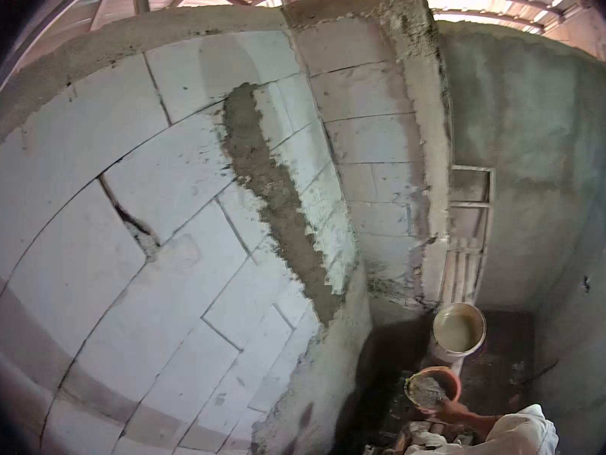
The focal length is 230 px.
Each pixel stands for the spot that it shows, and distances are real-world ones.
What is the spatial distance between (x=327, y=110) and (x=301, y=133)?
0.18 metres

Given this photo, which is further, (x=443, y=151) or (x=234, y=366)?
(x=443, y=151)

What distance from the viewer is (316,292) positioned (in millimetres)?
992

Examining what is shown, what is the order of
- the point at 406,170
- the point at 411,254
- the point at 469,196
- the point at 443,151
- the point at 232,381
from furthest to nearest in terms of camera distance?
the point at 469,196 → the point at 411,254 → the point at 406,170 → the point at 443,151 → the point at 232,381

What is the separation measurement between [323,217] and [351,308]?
2.190ft

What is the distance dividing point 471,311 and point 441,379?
1.346ft

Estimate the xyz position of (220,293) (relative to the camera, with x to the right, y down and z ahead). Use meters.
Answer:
(-0.216, 0.171, 0.567)

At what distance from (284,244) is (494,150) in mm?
1902

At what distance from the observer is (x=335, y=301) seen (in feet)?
3.80

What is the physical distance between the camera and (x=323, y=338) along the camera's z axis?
3.484 feet

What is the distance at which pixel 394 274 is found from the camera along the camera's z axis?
4.317 feet

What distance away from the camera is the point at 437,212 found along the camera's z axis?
88.8cm

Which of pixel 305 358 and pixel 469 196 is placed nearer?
pixel 305 358

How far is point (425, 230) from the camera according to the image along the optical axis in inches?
39.21

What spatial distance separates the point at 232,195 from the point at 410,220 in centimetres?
81.5

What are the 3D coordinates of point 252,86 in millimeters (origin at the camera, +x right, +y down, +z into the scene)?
(-152, -405, 574)

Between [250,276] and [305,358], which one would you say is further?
[305,358]

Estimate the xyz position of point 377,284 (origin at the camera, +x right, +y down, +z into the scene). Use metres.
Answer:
(0.488, 0.375, 1.456)

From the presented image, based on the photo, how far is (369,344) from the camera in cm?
261.5

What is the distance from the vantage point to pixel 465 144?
151.3cm

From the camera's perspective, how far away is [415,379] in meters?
0.97

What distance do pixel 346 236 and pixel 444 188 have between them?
1.861ft

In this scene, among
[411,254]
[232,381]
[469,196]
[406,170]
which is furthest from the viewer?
[469,196]
